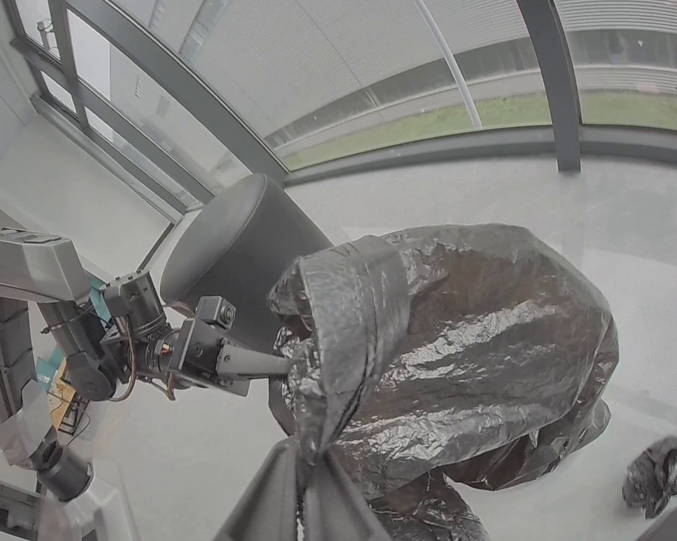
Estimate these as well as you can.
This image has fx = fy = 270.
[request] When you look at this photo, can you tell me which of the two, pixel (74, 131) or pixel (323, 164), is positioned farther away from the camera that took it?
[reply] pixel (74, 131)
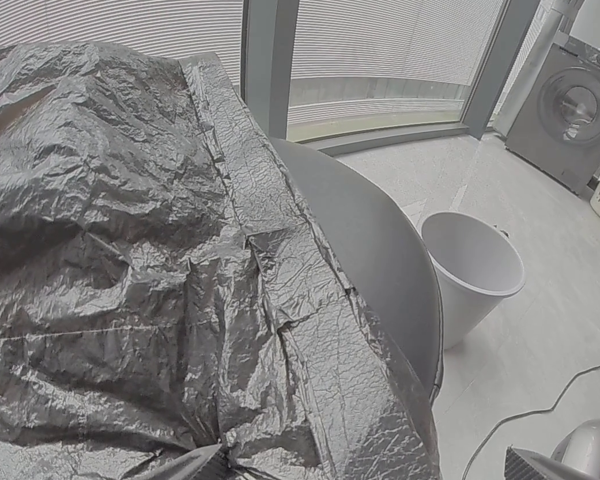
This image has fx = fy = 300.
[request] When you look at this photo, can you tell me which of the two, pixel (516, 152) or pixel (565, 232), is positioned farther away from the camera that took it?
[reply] pixel (516, 152)
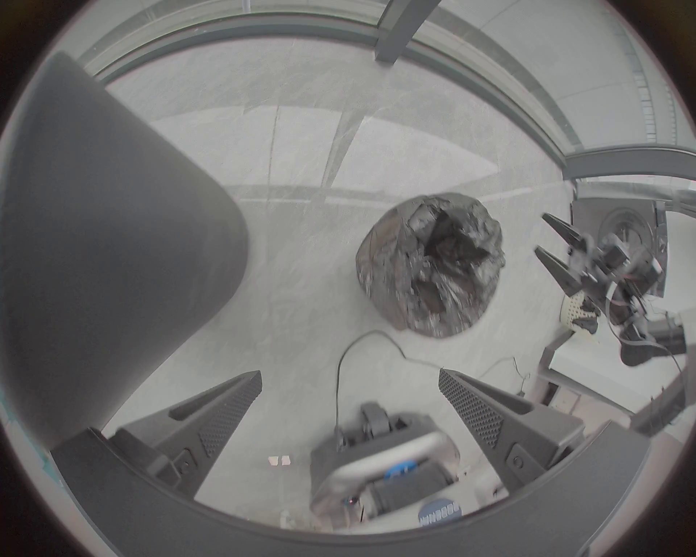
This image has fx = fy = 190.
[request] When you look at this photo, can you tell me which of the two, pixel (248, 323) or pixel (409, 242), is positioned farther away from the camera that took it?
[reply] pixel (248, 323)
